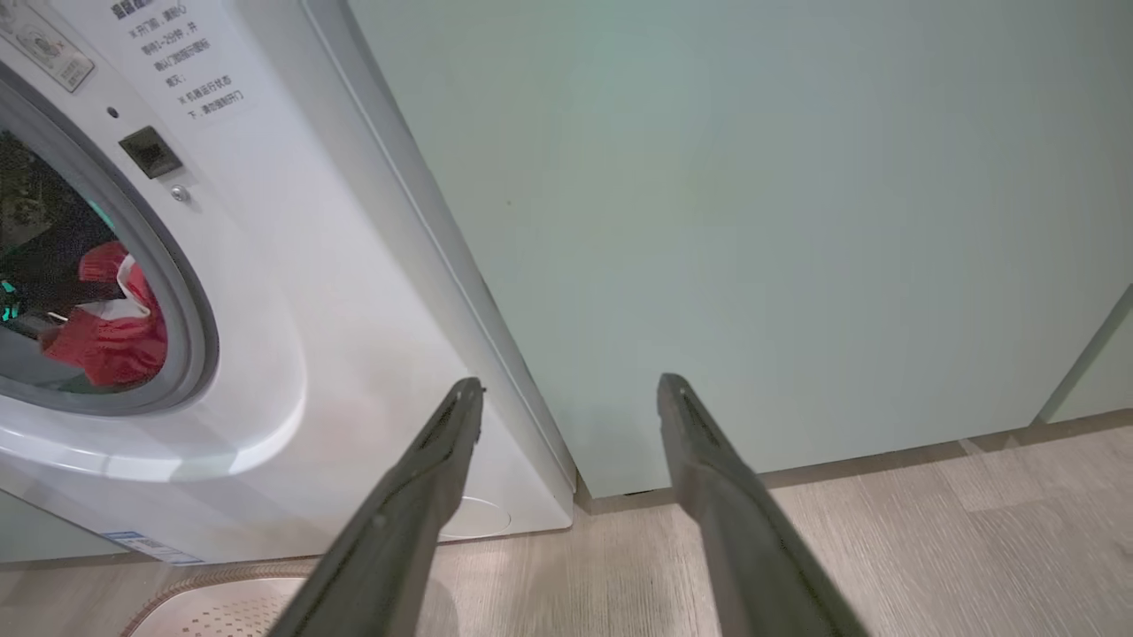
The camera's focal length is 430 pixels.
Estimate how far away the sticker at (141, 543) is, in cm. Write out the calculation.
True span ≈ 10.5 cm
Opposite edges: (114, 532), (190, 563)
Span in pixels = √((190 − 114)² + (563 − 532)²) = 82 px
Distance from the camera = focal length × true span / span in pixels = 430 × 10.5 / 82 = 55.1 cm
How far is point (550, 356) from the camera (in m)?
0.300
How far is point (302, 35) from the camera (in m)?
0.179
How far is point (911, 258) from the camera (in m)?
0.253
